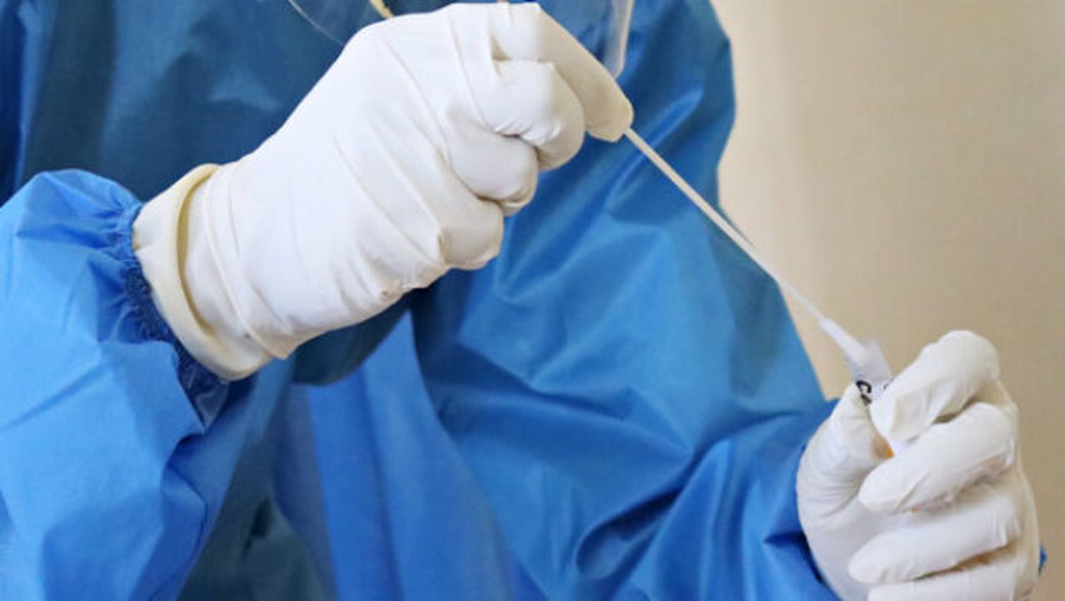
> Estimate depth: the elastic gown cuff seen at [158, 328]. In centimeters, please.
78.5 cm
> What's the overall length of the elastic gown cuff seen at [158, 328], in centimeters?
9.0 cm
